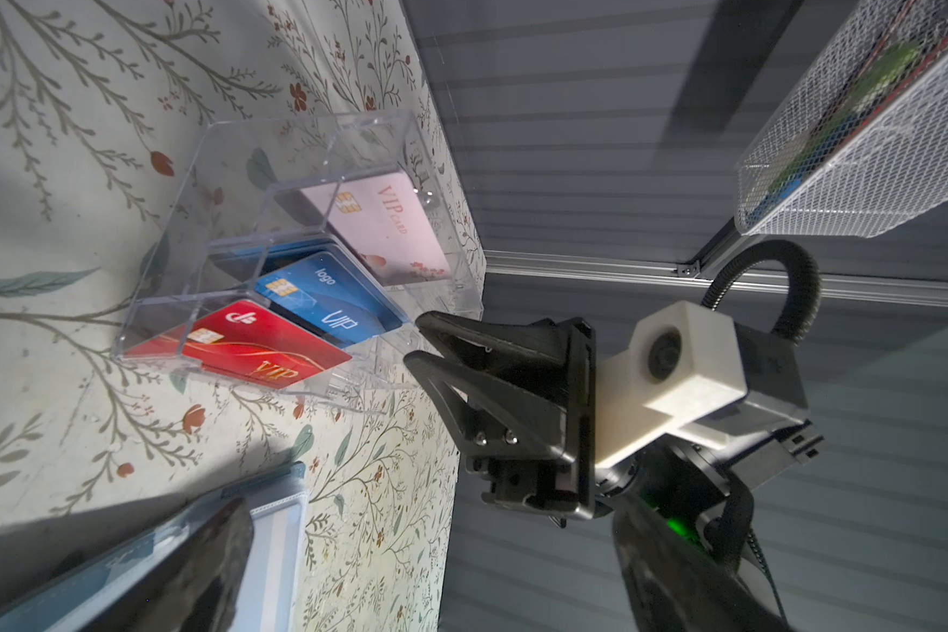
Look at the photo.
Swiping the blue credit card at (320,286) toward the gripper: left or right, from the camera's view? Right.
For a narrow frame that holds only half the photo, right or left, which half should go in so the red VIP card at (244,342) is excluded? Right.
